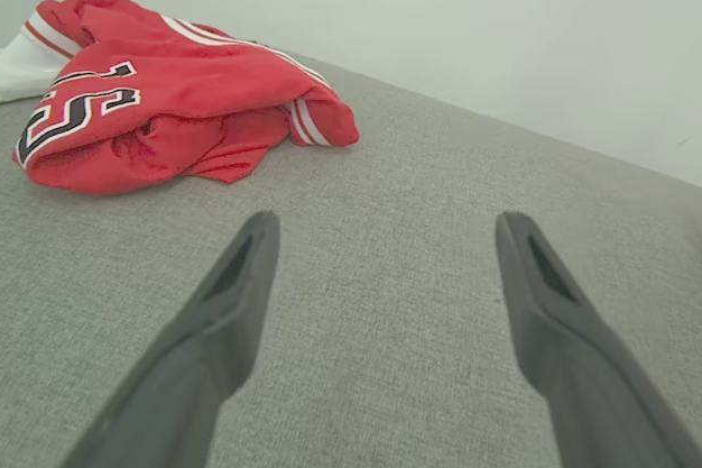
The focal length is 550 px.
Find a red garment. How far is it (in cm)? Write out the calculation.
Pixel: (173, 100)
Edges: (49, 89), (351, 114)
Size in pixels = sqrt((351 - 49)**2 + (114 - 89)**2) = 303 px
Physical size ~ 16.1 cm
Distance = focal length * physical size / size in pixels = 550 * 16.1 / 303 = 29.2 cm
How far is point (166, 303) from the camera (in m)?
0.231
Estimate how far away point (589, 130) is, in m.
0.647
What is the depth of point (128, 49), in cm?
31.5
